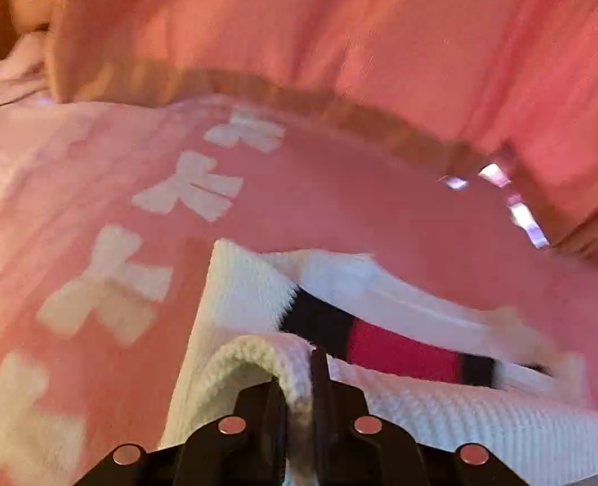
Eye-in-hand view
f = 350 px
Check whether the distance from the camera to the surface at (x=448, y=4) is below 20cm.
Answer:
No.
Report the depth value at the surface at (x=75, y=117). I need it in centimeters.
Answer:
37.9cm.
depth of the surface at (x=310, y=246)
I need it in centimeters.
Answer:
34.9cm.
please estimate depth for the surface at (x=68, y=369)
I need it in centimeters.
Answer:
20.3cm.
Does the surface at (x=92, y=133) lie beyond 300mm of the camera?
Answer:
Yes.
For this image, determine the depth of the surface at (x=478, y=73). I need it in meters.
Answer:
0.380m.
